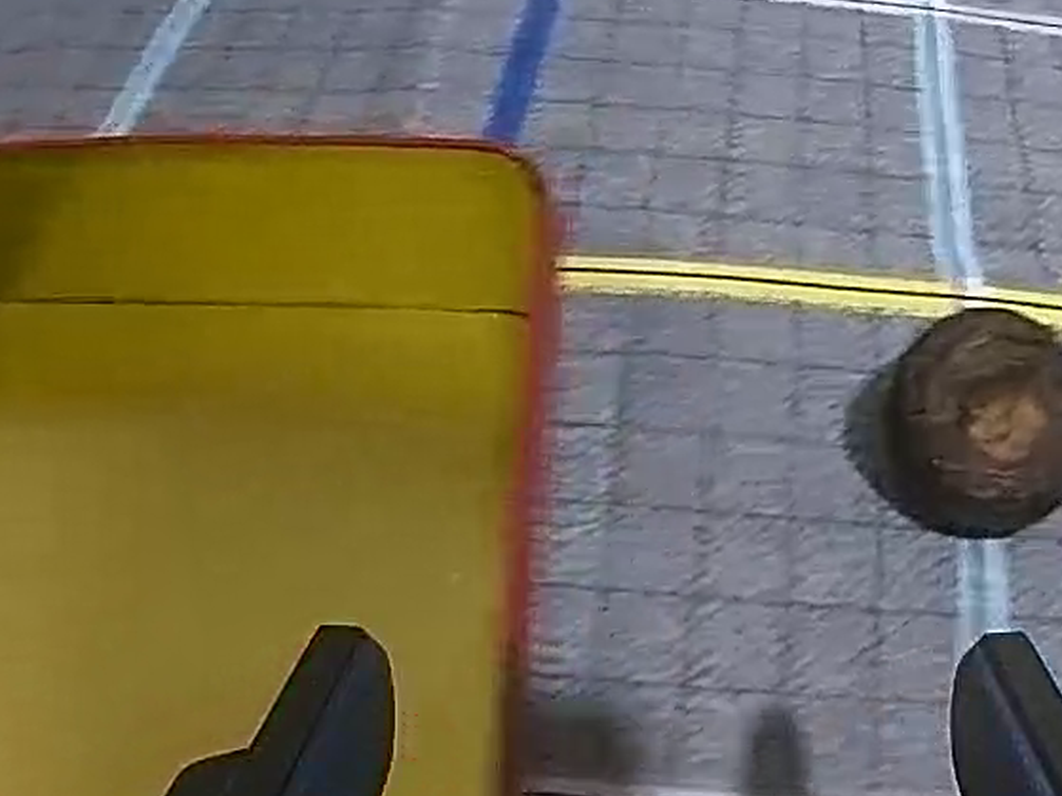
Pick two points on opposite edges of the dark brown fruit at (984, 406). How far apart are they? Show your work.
Physical size ≈ 4.1 cm
Endpoints: (984, 306), (984, 536)
Size in pixels = 536 − 306 = 230 px
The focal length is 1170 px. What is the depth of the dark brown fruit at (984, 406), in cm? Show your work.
Distance from the camera = focal length × physical size / size in pixels = 1170 × 4.1 / 230 = 20.9 cm
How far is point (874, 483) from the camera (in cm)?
21.5
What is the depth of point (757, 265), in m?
0.247
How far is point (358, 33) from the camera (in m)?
0.296
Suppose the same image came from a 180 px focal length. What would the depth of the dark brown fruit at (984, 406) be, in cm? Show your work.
Distance from the camera = focal length × physical size / size in pixels = 180 × 4.1 / 230 = 3.2 cm
